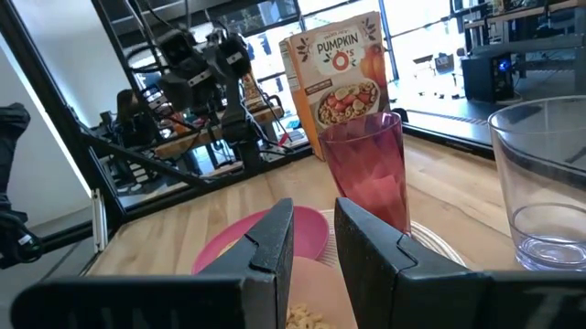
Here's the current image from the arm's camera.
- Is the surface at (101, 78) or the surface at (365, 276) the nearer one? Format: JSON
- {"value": "surface at (365, 276)"}
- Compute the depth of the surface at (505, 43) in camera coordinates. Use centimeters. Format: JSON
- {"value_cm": 333.4}
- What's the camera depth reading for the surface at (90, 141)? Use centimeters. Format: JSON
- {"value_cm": 72.2}
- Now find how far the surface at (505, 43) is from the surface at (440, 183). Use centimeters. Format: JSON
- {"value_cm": 386.6}
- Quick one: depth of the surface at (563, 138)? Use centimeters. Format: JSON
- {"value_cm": 21.4}
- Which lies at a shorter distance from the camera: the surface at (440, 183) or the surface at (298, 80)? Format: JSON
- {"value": "surface at (440, 183)"}
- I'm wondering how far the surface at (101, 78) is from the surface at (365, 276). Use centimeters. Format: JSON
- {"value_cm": 411.9}
